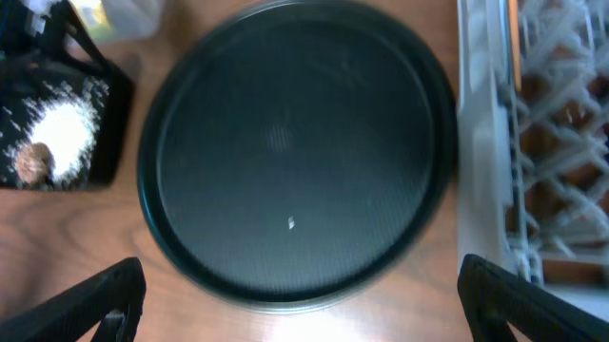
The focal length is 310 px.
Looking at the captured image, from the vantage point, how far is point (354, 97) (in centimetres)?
34.3

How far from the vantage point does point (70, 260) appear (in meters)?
0.395

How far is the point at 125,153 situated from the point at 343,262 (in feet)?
1.055

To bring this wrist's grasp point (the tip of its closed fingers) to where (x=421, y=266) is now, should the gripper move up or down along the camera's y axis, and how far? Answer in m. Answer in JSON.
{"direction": "down", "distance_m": 0.055}

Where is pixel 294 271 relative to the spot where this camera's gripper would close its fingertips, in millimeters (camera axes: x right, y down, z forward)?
(-7, 68, 218)

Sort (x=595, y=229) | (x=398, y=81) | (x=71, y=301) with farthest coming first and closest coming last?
(x=398, y=81)
(x=595, y=229)
(x=71, y=301)

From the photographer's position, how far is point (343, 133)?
0.335 meters

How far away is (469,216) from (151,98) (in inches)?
16.22

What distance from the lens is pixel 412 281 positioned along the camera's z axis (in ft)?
0.932

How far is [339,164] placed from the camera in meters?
0.328

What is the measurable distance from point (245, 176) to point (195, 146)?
0.082m

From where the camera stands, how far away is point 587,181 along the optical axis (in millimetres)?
262

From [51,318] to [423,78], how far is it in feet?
1.104

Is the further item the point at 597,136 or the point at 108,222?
the point at 108,222

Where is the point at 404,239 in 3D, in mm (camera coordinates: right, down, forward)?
(95, 65, 282)

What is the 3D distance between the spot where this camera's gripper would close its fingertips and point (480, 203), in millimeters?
187

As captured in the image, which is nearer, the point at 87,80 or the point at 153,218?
the point at 153,218

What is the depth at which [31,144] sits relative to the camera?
43.3cm

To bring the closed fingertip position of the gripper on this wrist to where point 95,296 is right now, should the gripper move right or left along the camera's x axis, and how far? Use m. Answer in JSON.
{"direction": "left", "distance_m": 0.049}

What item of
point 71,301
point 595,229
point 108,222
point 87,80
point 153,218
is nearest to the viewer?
point 71,301

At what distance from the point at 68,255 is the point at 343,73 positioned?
0.418 m

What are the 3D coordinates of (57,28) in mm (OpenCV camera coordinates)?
(-210, -122, 263)

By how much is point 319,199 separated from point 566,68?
26.0cm

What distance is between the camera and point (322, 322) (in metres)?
0.296

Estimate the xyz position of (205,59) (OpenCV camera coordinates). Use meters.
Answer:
(-0.129, -0.148, 0.412)

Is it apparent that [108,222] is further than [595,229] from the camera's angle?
Yes

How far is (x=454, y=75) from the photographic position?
0.323 metres
